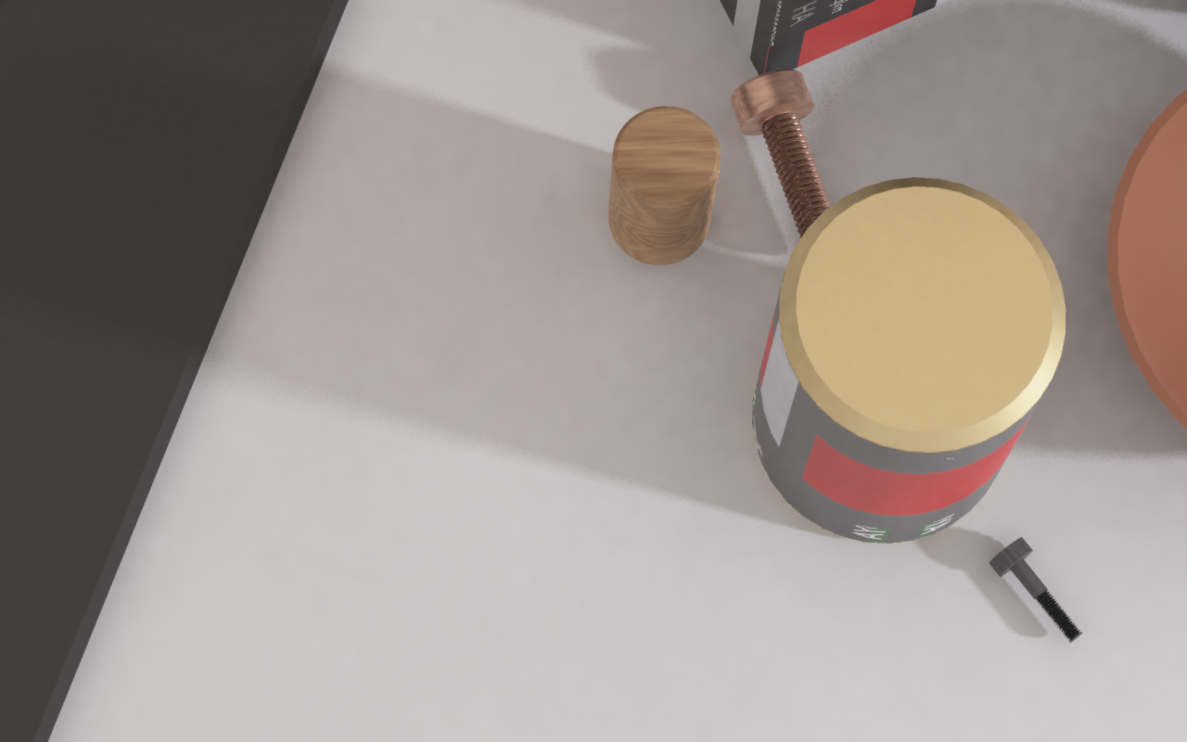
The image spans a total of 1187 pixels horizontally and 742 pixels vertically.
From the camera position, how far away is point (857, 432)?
81.2 cm

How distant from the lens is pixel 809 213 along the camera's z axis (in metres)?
0.924

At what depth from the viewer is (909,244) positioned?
2.700 feet

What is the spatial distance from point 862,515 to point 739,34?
16.1cm

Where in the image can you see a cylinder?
[663,185]

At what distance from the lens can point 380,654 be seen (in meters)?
0.902

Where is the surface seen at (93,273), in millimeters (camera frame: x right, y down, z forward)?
(-144, -28, 919)

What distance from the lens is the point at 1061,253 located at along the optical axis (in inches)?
36.99

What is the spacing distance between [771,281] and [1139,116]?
122mm

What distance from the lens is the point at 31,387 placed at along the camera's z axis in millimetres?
909

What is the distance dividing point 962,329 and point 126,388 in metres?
0.246

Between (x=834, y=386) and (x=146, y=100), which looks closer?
(x=834, y=386)

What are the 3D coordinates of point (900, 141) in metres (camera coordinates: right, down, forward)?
(0.091, -0.068, 0.948)

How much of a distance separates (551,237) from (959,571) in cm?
15.4

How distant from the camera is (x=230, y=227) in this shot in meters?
0.924

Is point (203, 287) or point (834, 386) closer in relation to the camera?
point (834, 386)

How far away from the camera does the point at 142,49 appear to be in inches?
36.95
